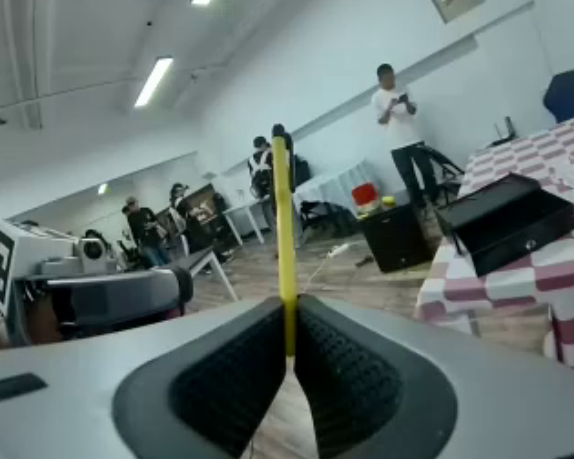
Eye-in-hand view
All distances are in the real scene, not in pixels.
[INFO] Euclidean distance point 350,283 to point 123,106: 4.7 metres
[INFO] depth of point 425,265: 2.0 metres
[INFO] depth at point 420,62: 2.3 metres
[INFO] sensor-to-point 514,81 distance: 1.9 metres
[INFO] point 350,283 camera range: 2.3 metres
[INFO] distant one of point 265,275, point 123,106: point 123,106
